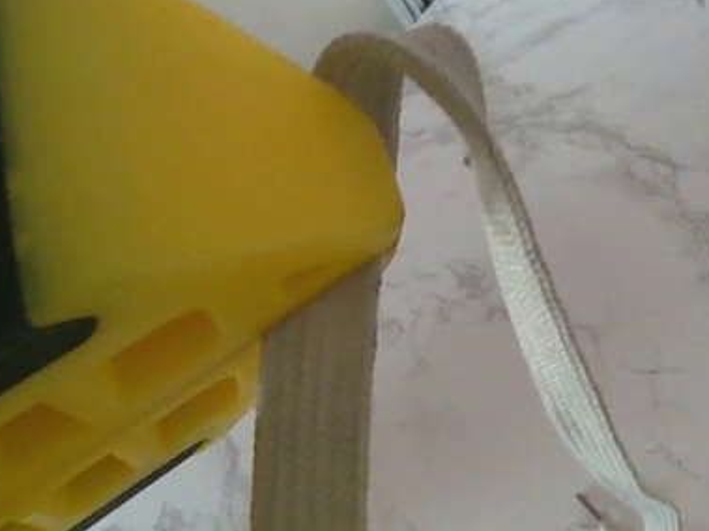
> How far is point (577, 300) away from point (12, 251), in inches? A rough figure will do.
14 inches.
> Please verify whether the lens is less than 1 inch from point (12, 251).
No.
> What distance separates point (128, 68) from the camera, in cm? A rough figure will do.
6 centimeters.
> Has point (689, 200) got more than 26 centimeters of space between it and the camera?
Yes.
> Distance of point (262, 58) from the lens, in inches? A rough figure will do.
3 inches.
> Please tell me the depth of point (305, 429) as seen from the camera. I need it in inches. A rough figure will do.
3 inches.
